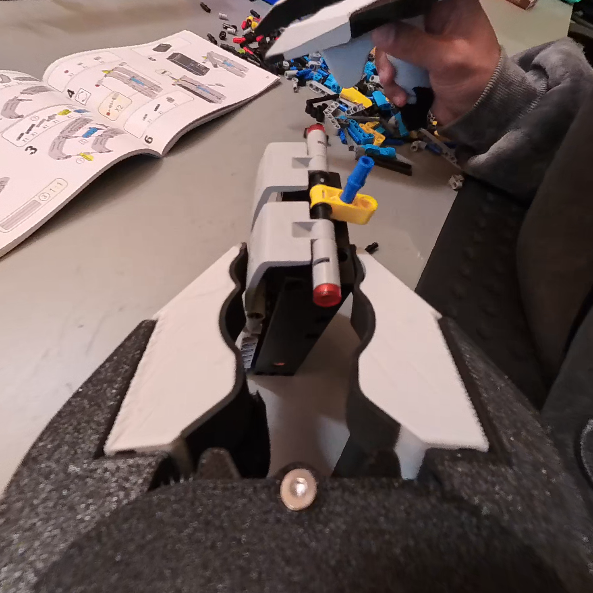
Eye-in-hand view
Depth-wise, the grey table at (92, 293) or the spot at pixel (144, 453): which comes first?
the spot at pixel (144, 453)
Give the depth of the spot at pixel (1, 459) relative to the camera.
15.1 cm
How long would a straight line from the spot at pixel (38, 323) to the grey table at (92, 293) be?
2.9 cm
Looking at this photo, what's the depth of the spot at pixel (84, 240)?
21.0 cm
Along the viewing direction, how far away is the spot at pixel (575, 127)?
21.0 cm
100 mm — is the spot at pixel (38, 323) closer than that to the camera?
nope
